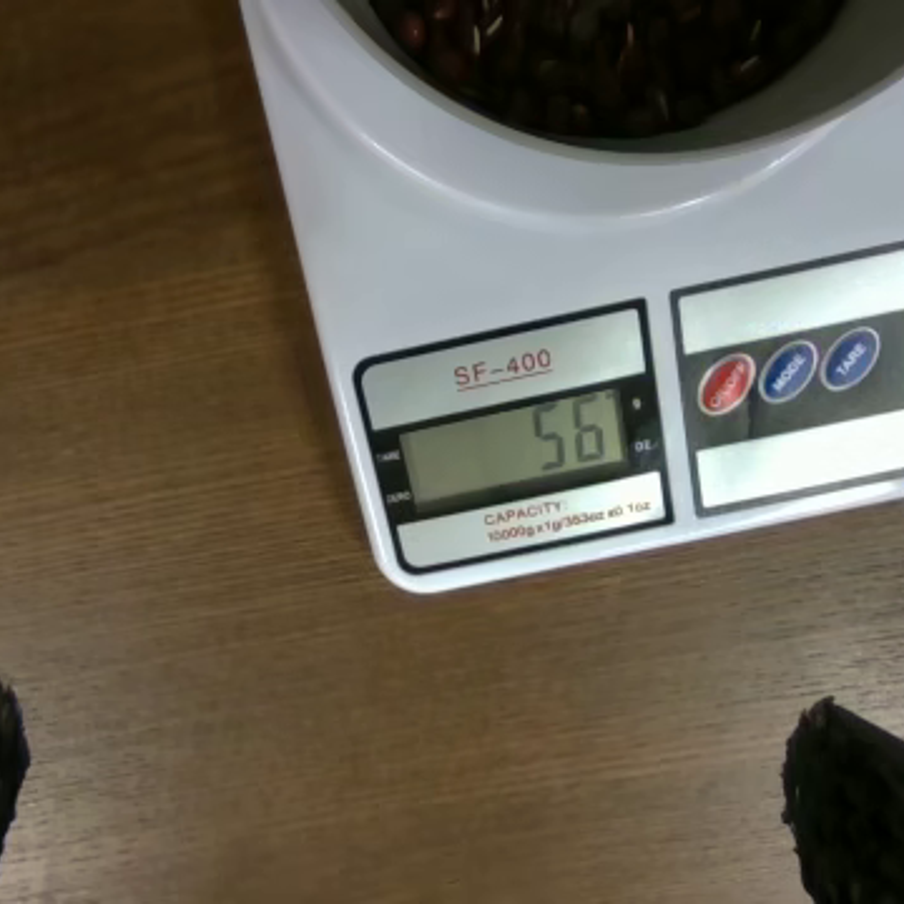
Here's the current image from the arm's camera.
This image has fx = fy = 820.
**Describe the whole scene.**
A digital kitchen scale sits on a brown wood-grain surface, with a round container of small dark pieces at the top of the view. The scale has a small display and a panel of oval buttons on its front. Dark gripper tips show at the lower left and lower right edges.

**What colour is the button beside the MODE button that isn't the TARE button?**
Red

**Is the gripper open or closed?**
Open

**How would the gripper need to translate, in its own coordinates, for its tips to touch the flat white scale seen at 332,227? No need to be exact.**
19 millimetres left, 38 millimetres up and 113 millimetres forward to get there.

